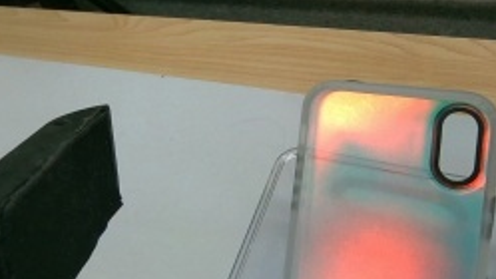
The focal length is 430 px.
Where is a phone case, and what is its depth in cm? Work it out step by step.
Pixel: (395, 188)
Edge pixels: (294, 205), (490, 223)
Apparent size = sqrt((490 - 294)^2 + (223 - 205)^2) = 197 px
Physical size ≈ 7.3 cm
Distance from the camera = focal length * physical size / apparent size = 430 * 7.3 / 197 = 15.9 cm
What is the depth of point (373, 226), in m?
0.166
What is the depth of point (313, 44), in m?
0.374
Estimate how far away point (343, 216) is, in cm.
17.0
